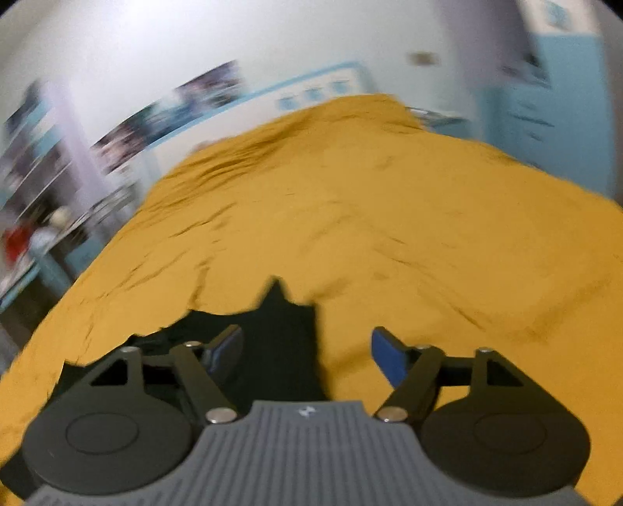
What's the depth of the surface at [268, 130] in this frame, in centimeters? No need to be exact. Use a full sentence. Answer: The range from the camera to the surface at [268, 130] is 145 cm.
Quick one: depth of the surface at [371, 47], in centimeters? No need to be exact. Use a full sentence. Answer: The camera is separated from the surface at [371, 47] by 142 cm.
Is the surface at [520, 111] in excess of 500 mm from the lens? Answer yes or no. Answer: yes
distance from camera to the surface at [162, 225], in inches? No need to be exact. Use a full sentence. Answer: Seen from the camera, the surface at [162, 225] lies at a depth of 47 in.
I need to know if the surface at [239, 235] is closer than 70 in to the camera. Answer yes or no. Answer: yes
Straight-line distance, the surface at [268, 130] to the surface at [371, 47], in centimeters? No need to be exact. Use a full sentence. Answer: The straight-line distance between the surface at [268, 130] and the surface at [371, 47] is 87 cm.
